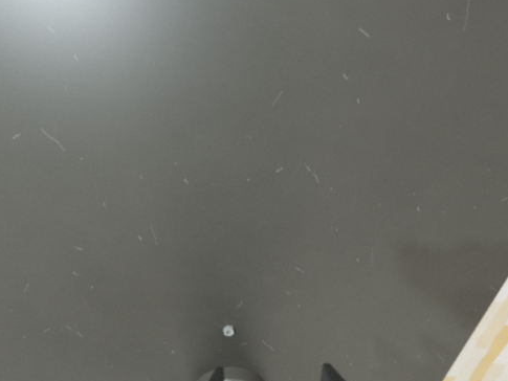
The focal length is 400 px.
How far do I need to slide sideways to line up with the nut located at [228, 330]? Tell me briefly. Maybe 23 millimetres left.
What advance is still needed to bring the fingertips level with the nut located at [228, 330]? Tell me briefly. The nut located at [228, 330] is 209 millimetres ahead.
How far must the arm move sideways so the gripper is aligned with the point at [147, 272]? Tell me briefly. 98 millimetres left, more or less.
